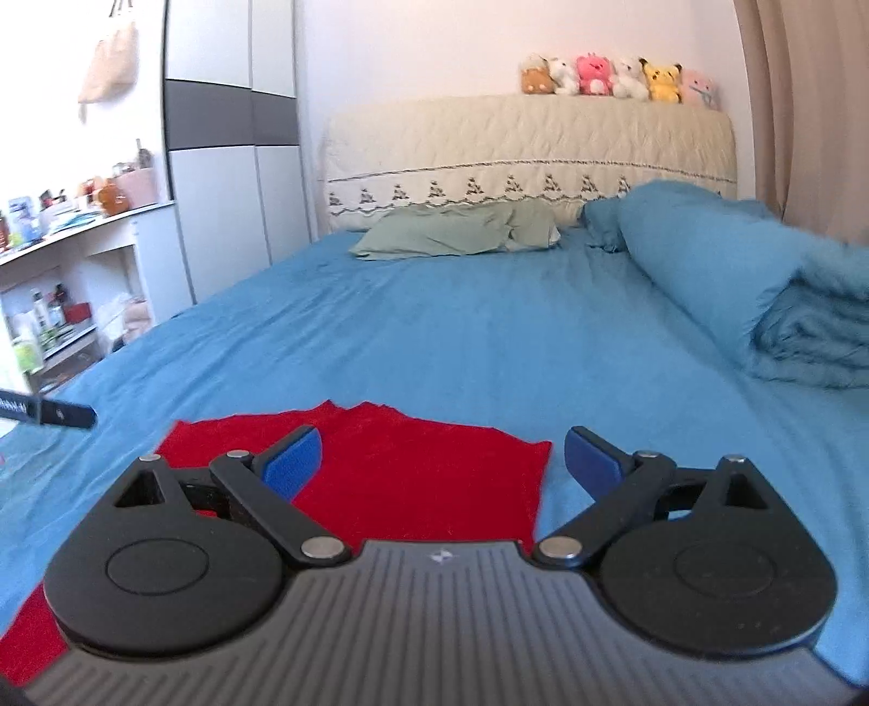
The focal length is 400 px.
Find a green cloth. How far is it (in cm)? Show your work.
Pixel: (411, 231)
Opposite edges: (365, 234), (554, 223)
Apparent size = sqrt((554 - 365)^2 + (234 - 223)^2) = 189 px
Physical size ≈ 61.7 cm
Distance from the camera = focal length * physical size / apparent size = 400 * 61.7 / 189 = 130.6 cm
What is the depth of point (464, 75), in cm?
146.1
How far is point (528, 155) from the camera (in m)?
1.430
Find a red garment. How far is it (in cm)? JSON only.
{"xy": [394, 476], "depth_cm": 37.0}
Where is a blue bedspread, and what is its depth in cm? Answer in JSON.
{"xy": [532, 346], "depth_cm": 62.3}
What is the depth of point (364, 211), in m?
1.650
